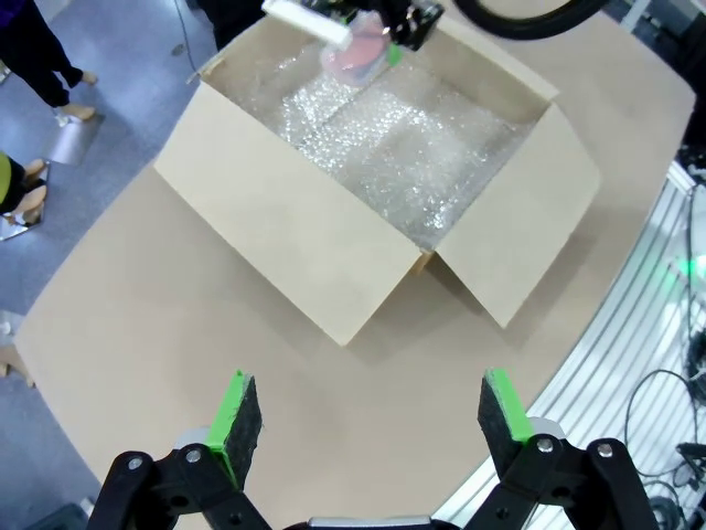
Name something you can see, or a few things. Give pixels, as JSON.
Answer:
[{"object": "case", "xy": [351, 50]}]

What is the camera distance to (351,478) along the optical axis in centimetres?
41.7

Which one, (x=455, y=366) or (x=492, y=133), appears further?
(x=492, y=133)

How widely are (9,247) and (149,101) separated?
1.12 m

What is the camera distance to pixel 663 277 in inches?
23.78

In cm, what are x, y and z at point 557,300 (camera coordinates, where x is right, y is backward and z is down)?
(25.7, -45.6, 3.7)

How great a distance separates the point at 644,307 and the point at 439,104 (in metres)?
0.52

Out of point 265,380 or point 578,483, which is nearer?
point 578,483

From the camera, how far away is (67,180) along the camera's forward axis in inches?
65.11

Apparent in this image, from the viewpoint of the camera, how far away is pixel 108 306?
473 mm

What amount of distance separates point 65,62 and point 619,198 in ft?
7.78

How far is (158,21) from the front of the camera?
6.221ft

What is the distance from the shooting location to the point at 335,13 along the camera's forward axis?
1.250 ft

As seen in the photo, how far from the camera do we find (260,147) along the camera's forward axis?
0.41m

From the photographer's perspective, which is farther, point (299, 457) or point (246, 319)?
point (246, 319)

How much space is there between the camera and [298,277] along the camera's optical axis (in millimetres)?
408

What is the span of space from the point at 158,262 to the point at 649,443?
86.2 centimetres

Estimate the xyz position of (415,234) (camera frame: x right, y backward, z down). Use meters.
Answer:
(0.074, -0.465, -0.043)
